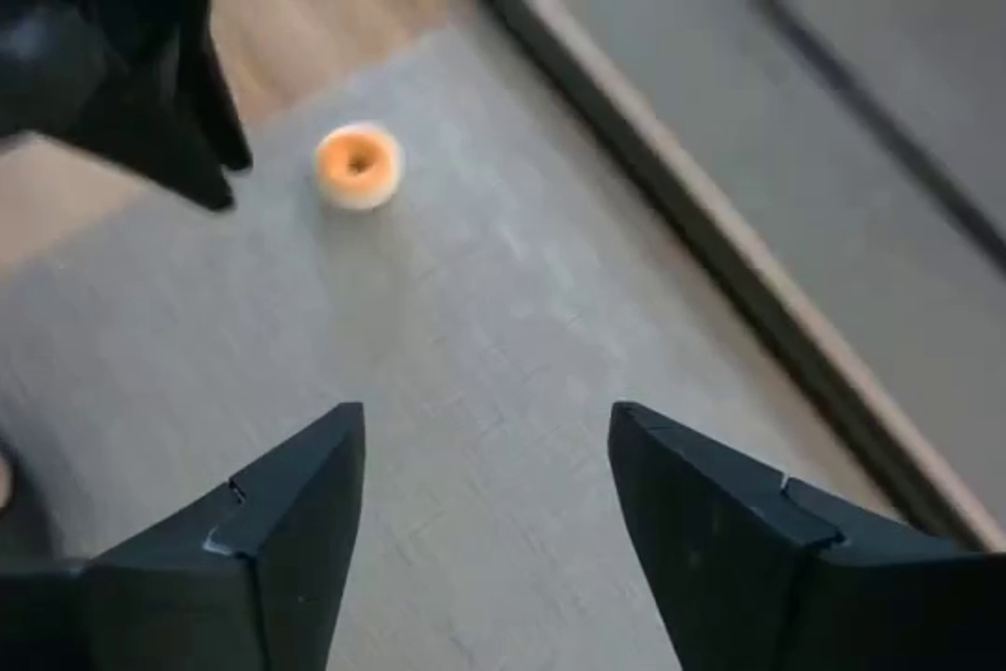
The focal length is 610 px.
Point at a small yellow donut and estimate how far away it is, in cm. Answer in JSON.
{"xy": [358, 155], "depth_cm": 33.5}
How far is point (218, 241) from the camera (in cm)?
33.4
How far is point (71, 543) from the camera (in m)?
0.296
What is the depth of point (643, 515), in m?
0.094
